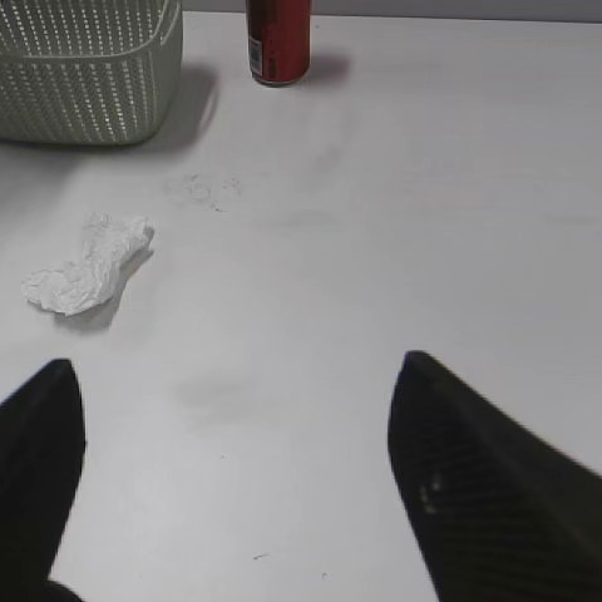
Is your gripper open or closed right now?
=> My gripper is open.
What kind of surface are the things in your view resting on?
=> A plain white tabletop.
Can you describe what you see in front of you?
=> I see a white surface with a crumpled white piece of tissue or paper on the left, part of a grey-green woven-style basket and the bottom of a red can at the far edge, and my two dark gripper fingers in the foreground.
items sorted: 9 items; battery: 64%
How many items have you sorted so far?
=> 9 items.
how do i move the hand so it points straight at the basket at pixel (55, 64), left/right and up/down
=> left by 123 millimeters and up by 29 millimeters
